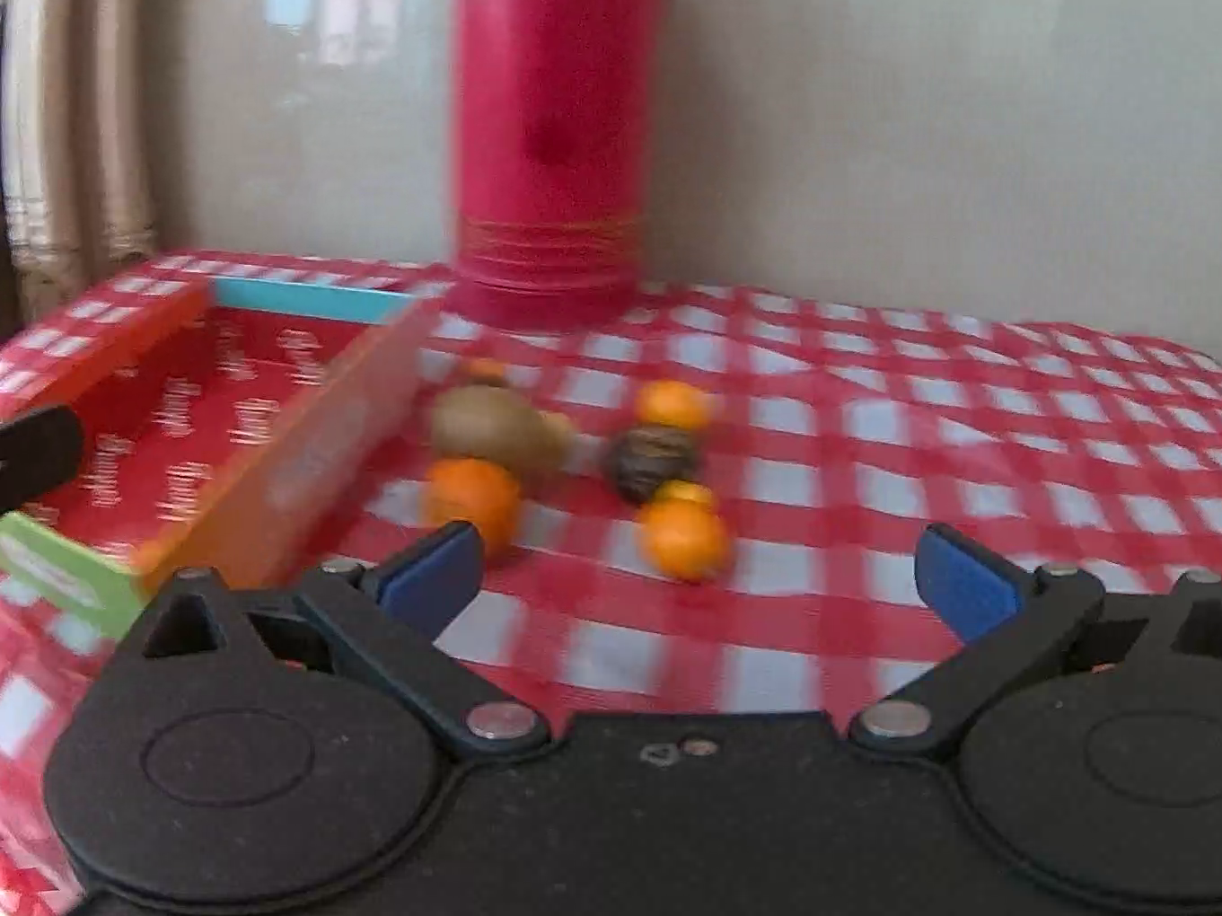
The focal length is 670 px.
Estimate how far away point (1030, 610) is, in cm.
7.5
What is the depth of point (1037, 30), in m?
0.470
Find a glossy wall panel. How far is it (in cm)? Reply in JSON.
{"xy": [899, 76], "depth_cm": 50.3}
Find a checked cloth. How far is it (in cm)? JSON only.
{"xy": [989, 435], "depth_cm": 37.2}
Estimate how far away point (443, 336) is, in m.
0.437
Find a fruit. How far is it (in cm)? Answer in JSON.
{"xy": [683, 539], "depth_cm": 25.0}
